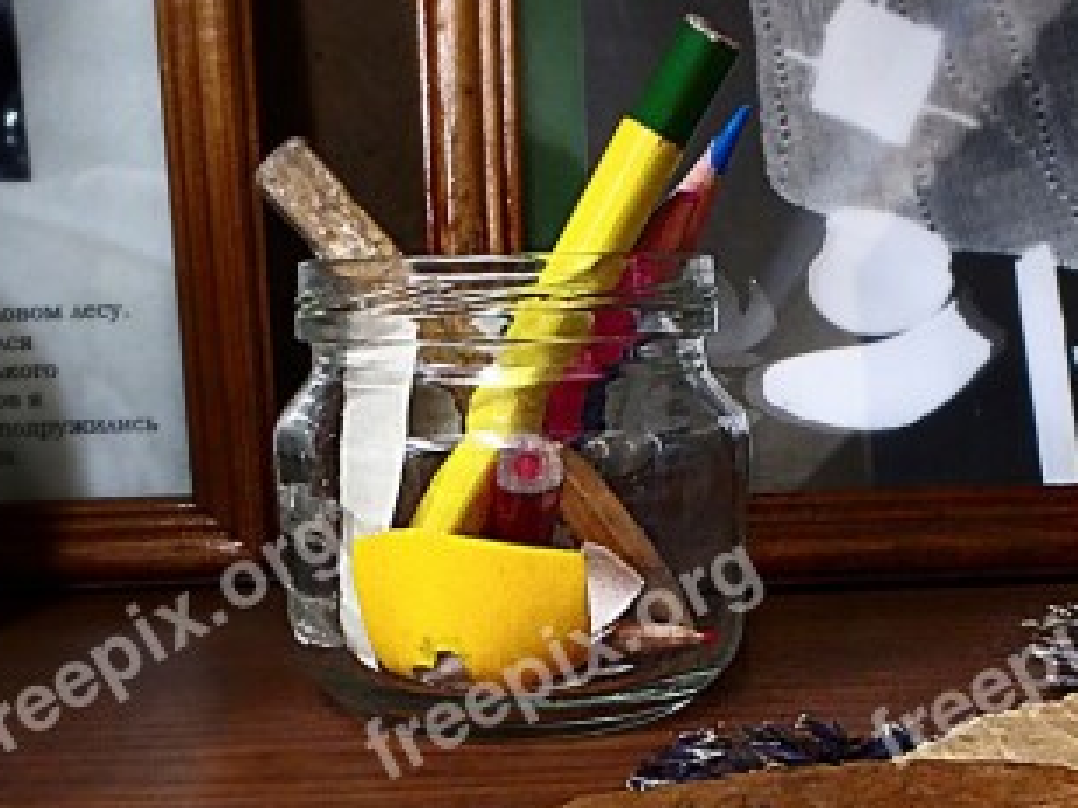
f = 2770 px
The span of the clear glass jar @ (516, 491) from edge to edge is 6.6 centimetres.
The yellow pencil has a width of 0.9 centimetres.
